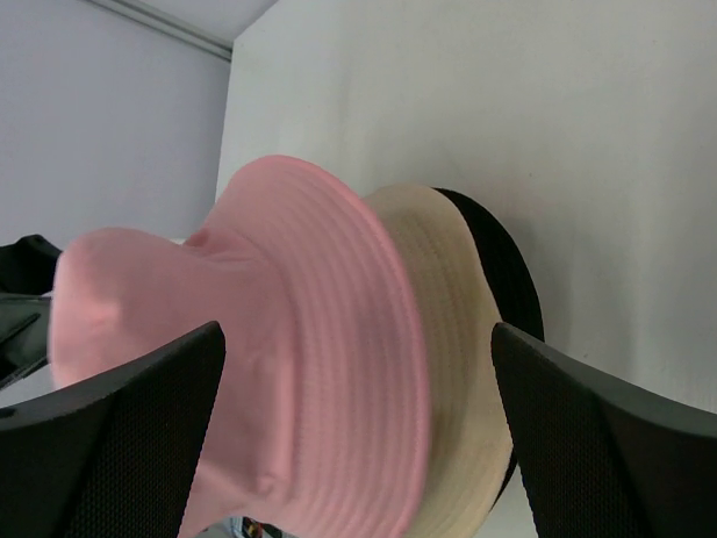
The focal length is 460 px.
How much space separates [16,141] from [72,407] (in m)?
0.858

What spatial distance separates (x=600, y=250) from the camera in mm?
320

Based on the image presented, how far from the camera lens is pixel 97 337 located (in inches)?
7.65

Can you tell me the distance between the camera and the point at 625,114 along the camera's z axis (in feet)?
1.045

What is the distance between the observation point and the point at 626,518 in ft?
0.241

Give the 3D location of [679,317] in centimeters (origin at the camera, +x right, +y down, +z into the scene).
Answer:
(19.8, 3.0, 27.9)

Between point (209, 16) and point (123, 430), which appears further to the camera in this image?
point (209, 16)

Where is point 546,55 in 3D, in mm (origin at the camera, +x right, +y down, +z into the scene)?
(153, -175, 372)

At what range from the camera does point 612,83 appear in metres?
0.328

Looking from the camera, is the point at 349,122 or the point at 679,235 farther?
the point at 349,122

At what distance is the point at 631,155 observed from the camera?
311 mm

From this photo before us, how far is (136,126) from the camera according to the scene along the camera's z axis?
2.802 feet

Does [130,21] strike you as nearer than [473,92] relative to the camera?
No

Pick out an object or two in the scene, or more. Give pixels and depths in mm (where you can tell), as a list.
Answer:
- black hat (509, 272): 289 mm
- beige hat (451, 342)
- pink hat (277, 342)

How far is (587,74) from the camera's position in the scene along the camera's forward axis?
1.128 feet

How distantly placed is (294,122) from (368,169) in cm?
21.1

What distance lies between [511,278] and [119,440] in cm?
24.8

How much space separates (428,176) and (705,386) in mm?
286
